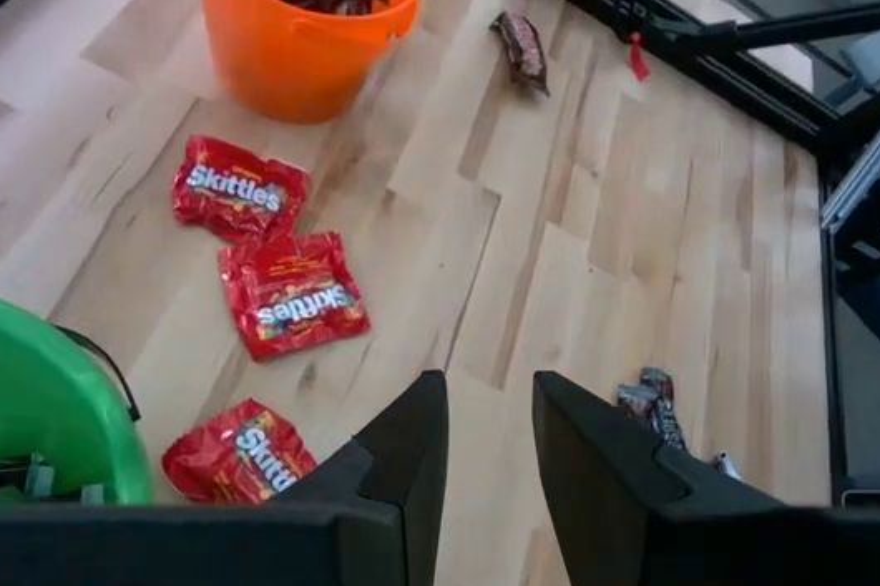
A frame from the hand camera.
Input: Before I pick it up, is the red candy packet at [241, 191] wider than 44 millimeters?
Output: yep
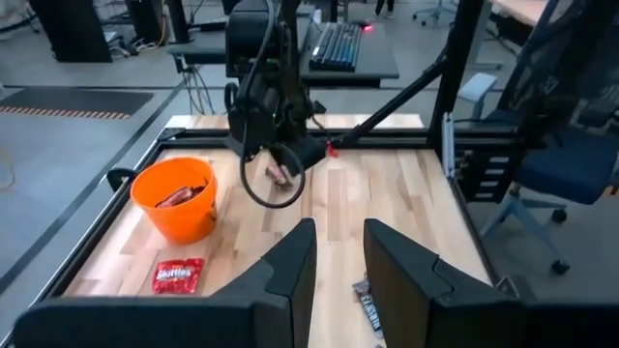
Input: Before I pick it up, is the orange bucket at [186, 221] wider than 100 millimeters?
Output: yep
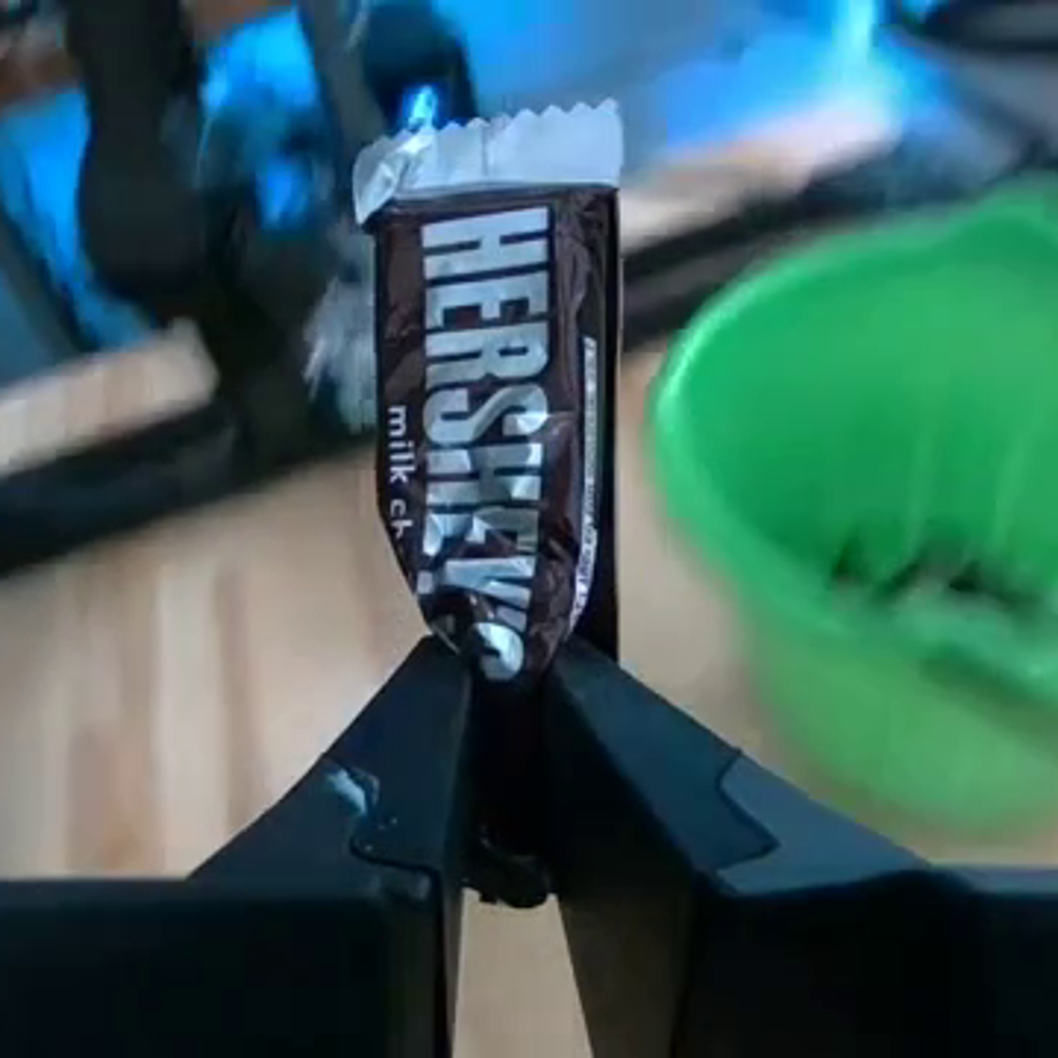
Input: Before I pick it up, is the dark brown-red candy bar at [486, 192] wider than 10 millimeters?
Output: yep
